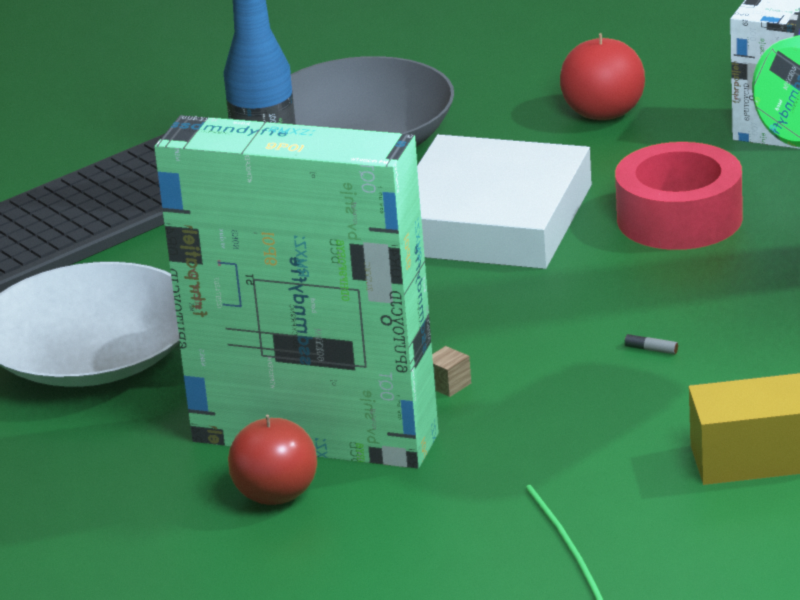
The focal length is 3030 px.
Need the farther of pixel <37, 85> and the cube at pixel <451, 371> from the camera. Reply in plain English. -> Pixel <37, 85> is the more distant one.
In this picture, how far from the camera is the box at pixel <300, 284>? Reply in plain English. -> Close to 8 feet.
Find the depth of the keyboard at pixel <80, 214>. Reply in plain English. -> The depth is 9 feet.
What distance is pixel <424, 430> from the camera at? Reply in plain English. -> That's 8 feet.
